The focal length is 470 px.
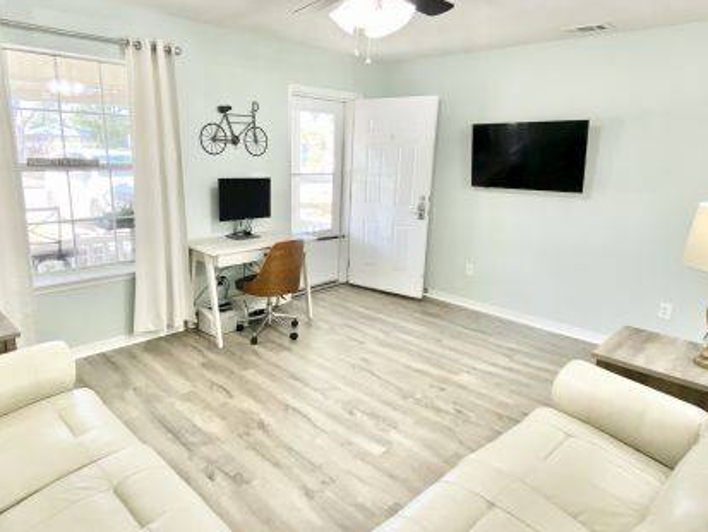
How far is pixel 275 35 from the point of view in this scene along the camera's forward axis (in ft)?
12.4

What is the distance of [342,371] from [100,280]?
1.81 metres

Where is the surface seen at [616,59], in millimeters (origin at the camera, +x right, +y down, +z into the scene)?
(1886, -1506, 3547)

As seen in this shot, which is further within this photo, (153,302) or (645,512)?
(153,302)

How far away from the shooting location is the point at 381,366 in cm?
329

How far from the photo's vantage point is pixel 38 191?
2.88 meters

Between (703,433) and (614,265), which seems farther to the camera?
(614,265)

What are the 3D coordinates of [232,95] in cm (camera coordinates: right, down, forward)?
(-99, -137, 370)

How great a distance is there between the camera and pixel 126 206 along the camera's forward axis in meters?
3.27

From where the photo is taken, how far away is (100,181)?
3118mm

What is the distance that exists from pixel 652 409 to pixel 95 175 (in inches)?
130

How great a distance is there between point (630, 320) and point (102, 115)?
409 cm

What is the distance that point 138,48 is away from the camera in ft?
9.94

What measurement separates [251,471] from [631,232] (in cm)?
316

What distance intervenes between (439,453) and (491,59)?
10.9ft

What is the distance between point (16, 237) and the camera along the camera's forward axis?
8.93 ft

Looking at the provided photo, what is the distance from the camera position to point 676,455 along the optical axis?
63.1 inches

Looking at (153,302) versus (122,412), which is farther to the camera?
(153,302)

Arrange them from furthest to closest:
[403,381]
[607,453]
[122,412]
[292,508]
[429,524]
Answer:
[403,381]
[122,412]
[292,508]
[607,453]
[429,524]

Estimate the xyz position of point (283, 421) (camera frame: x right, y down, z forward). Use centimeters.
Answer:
(-40, 85, 258)

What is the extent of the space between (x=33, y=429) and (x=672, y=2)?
3784mm

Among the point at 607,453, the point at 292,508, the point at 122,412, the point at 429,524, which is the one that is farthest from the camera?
the point at 122,412

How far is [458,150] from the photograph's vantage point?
447 centimetres
